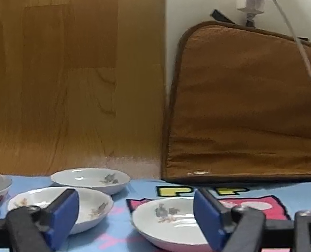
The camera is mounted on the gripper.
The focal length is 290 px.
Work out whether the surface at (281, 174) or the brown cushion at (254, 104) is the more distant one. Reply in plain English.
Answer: The brown cushion at (254, 104) is the more distant one.
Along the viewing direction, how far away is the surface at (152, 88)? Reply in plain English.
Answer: Depth: 53.3 cm.
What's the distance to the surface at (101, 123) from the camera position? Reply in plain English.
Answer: Around 53.3 cm.
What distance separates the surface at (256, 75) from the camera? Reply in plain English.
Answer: The camera is 52.0 cm from the surface at (256, 75).
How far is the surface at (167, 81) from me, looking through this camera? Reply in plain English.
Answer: I'd estimate 53.4 cm.
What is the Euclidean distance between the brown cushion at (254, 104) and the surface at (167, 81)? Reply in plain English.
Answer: Somewhere around 16.8 cm.
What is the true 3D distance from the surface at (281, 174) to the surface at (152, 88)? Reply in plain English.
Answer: Around 27.2 cm.
